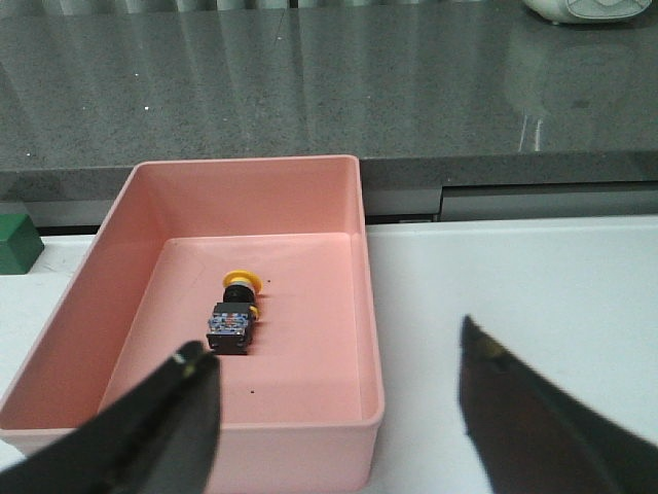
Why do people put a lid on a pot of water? To make it boil faster
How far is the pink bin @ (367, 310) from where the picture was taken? It's 37.2 centimetres away.
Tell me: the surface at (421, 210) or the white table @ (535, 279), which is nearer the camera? the white table @ (535, 279)
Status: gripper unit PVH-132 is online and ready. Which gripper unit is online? Unit PVH-132
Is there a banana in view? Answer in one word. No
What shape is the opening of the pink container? It is a rectangle with rounded corners.
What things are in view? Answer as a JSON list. ["pink bin", "black part with a yellow top", "green block", "white surface", "dark grey speckled counter", "white object on the counter", "dark gripper fingers"]
